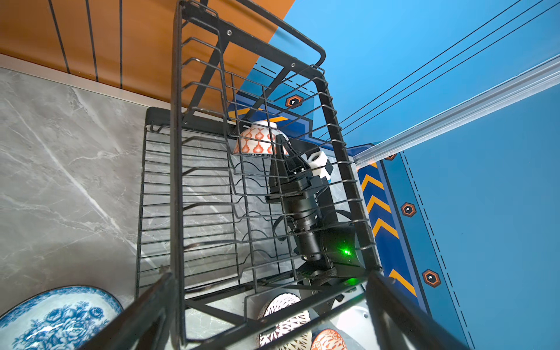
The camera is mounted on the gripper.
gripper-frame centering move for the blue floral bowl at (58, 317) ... 25.0 cm left / 15.9 cm down
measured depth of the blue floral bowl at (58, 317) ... 23.0 cm
